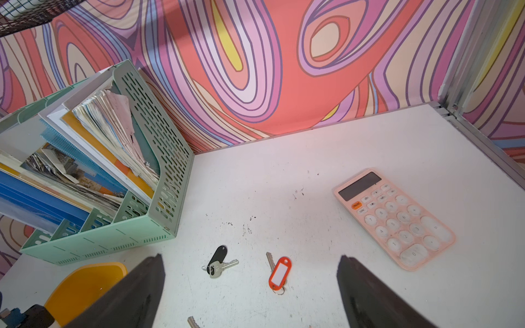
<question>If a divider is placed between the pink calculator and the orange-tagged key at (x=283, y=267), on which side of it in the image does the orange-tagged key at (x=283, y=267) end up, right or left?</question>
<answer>left</answer>
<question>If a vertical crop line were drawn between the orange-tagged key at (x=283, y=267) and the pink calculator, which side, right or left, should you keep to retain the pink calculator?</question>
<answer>right</answer>
